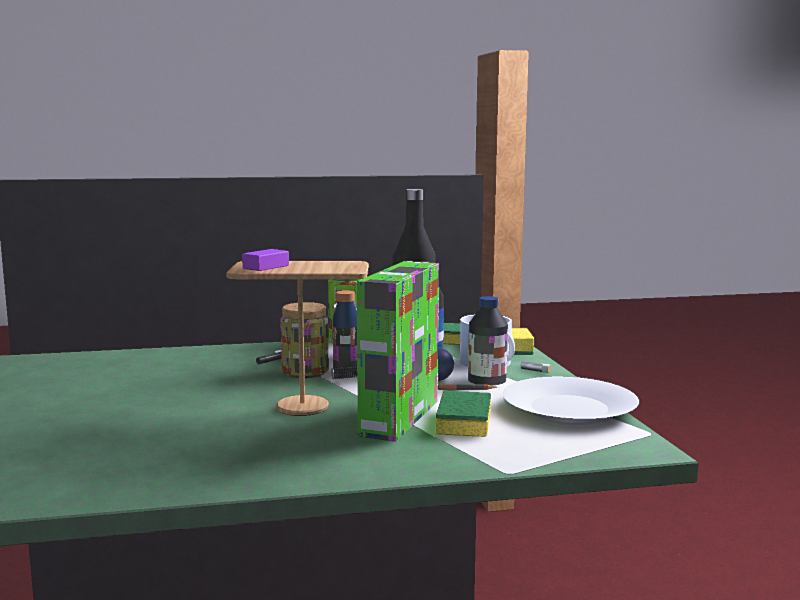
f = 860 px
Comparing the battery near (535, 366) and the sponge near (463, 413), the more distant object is the battery.
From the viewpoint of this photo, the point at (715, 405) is 4.05m away.
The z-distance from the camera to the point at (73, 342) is 1.82m.
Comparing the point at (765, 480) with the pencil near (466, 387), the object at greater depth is the point at (765, 480).
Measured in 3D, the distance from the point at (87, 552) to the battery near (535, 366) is 1.12m.
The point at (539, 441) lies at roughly 1.14m from the camera.
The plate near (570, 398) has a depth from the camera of 1.31m.
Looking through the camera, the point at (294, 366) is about 1.42m away.
